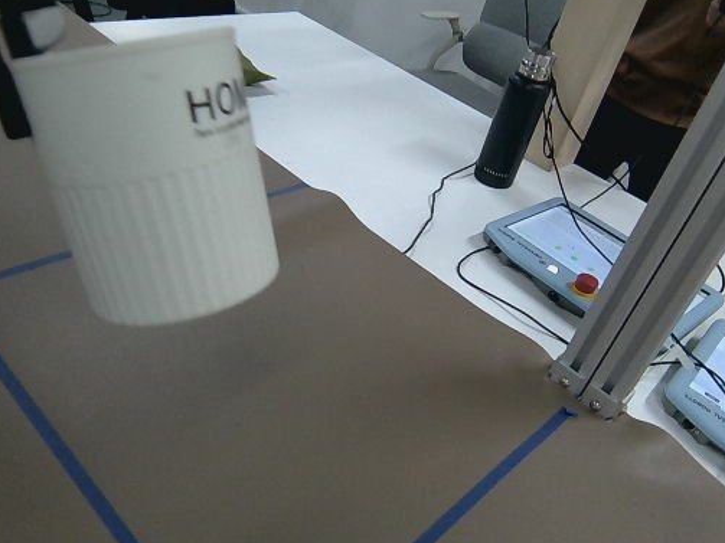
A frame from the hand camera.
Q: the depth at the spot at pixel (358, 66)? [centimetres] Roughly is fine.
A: 148 centimetres
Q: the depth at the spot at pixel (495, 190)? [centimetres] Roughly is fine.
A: 114 centimetres
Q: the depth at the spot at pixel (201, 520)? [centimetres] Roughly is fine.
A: 43 centimetres
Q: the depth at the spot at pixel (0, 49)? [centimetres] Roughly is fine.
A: 25 centimetres
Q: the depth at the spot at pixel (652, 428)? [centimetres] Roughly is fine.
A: 59 centimetres
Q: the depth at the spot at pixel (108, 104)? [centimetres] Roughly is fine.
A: 24 centimetres
